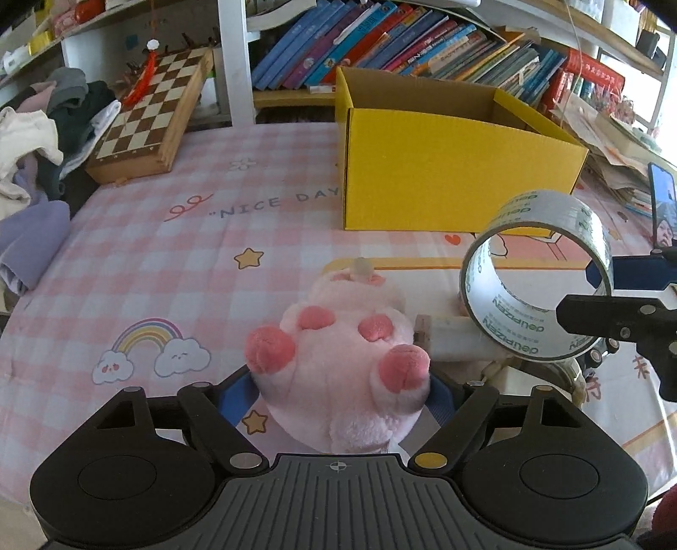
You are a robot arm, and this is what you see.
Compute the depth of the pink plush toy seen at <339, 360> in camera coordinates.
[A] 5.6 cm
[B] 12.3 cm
[B] 12.3 cm
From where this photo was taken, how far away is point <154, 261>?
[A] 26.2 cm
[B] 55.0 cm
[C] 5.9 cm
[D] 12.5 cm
[A] 26.2 cm
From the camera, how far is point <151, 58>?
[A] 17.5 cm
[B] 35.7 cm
[B] 35.7 cm
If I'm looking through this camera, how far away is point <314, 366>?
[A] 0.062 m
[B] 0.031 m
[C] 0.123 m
[C] 0.123 m
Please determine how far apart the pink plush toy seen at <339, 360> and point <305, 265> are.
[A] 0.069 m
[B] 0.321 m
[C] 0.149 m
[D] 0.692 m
[C] 0.149 m
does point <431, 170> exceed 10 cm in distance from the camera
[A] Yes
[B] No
[A] Yes
